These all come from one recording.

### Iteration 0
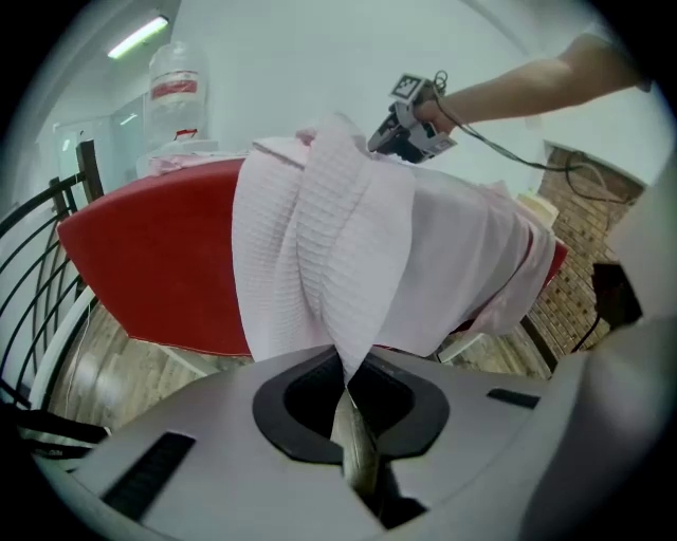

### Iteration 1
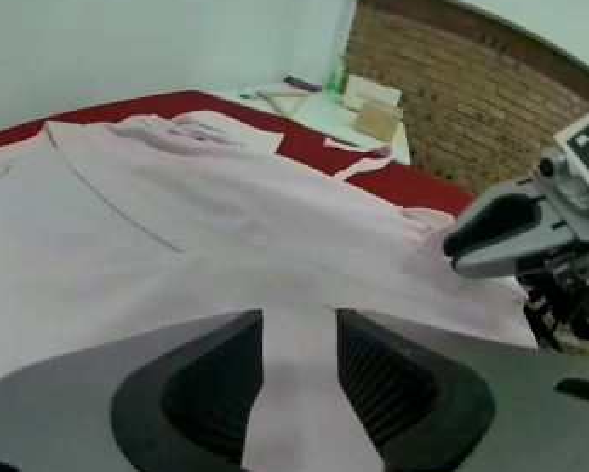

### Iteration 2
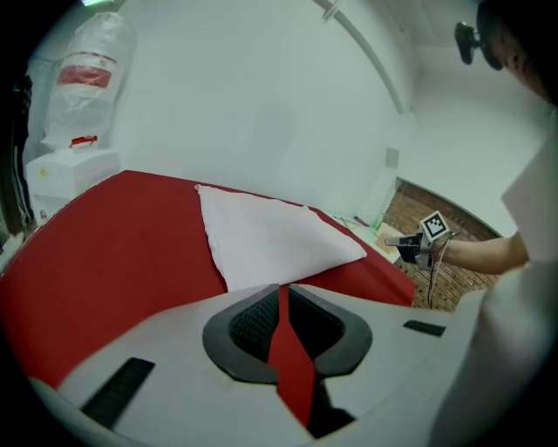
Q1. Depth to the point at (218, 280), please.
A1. 181 mm.

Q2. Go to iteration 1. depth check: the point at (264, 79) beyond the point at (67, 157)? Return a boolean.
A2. True

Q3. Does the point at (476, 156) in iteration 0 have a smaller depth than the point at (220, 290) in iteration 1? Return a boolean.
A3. False

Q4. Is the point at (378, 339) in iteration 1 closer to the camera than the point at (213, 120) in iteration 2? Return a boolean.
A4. True

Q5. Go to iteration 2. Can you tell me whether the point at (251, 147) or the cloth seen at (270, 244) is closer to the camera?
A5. The cloth seen at (270, 244).

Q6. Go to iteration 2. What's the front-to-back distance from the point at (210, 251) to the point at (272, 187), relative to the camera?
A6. 527 mm.

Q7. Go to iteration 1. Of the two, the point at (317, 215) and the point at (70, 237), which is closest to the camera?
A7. The point at (70, 237).

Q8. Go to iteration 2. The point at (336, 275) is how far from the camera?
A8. 297 mm.

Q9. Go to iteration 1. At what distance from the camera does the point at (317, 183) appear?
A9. 329 mm.

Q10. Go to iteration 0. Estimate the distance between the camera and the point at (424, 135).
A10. 217 mm.

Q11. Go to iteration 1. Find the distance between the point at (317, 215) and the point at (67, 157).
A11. 326 mm.

